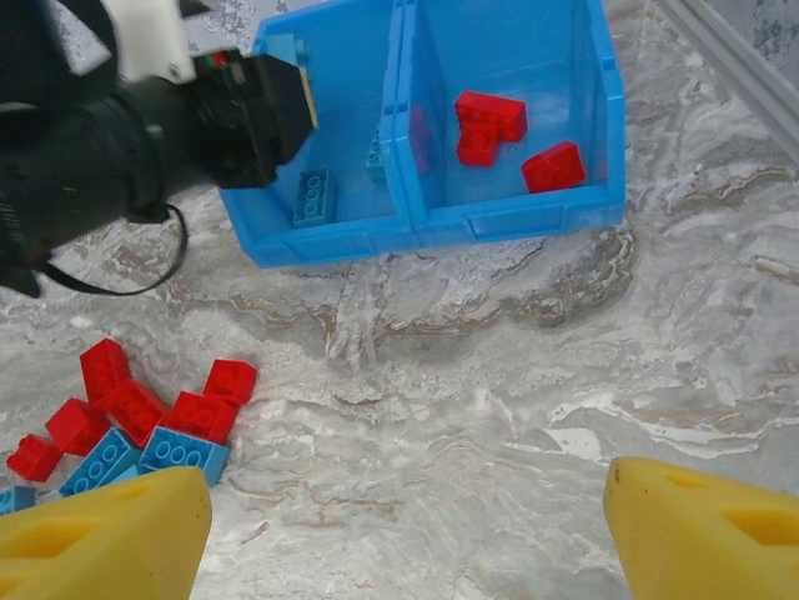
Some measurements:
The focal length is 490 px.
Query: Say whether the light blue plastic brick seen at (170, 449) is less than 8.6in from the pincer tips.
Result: No.
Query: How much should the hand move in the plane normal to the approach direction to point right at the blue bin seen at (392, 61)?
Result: 0.3in to the left; 3.1in up.
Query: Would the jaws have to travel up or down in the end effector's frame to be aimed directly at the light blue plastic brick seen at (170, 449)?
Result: Down.
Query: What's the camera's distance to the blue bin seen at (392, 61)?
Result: About 15.2in.
